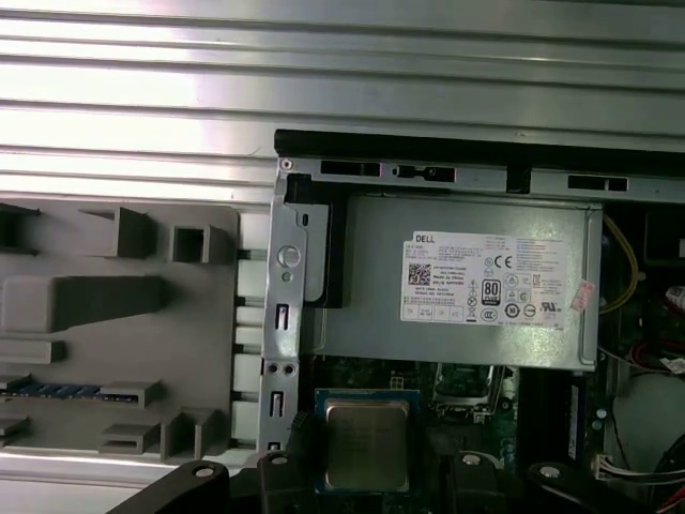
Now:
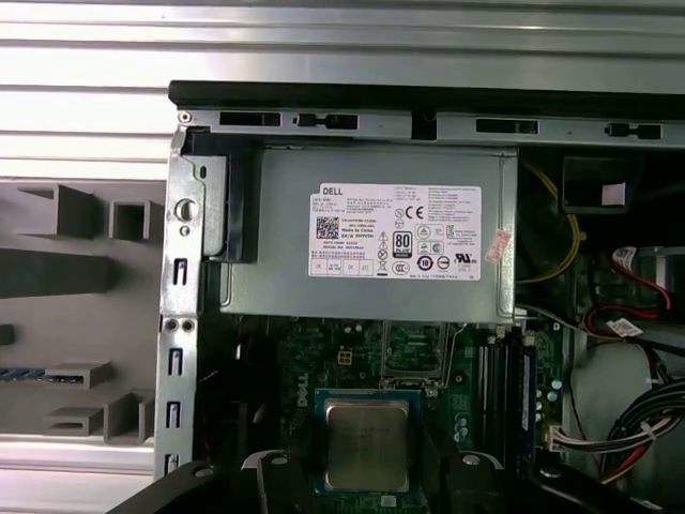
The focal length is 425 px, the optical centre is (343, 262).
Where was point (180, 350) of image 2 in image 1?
[281, 393]
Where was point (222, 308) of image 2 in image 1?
[314, 350]
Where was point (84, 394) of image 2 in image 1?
[137, 413]
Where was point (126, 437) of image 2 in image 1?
[182, 457]
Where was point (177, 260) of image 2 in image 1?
[278, 305]
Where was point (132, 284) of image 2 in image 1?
[184, 303]
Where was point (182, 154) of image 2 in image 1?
[285, 201]
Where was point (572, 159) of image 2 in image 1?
[654, 213]
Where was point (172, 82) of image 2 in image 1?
[277, 132]
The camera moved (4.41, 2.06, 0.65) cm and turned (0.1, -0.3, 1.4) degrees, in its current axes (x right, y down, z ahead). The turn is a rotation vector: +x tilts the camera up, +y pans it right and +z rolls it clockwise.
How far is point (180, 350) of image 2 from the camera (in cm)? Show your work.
Match in image 1: (281, 393)
Lens distortion: small
With the camera's turn undone = (281, 393) rotated by (-0.1, 0.3, -1.4) degrees = (286, 395)
Disparity in x = 286 - 180 = 106 px
Pixels from centre = 286 - 343 = -57 px
Depth = (focal length · move right - pixels from centre · move ahead) / disparity = (425 · 4.41 - (-57) · 0.65) / 106 = (1874.25 - (-37.05)) / 106 = 1911.3 / 106 = 18.0 cm
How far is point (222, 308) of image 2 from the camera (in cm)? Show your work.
Match in image 1: (314, 350)
Lens distortion: small
With the camera's turn undone = (314, 350) rotated by (-0.1, 0.3, -1.4) degrees = (318, 351)
Disparity in x = 318 - 222 = 96 px
Pixels from centre = 318 - 343 = -25 px
Depth = (focal length · move right - pixels from centre · move ahead) / disparity = (425 · 4.41 - (-25) · 0.65) / 96 = (1874.25 - (-16.25)) / 96 = 1890.5 / 96 = 19.7 cm
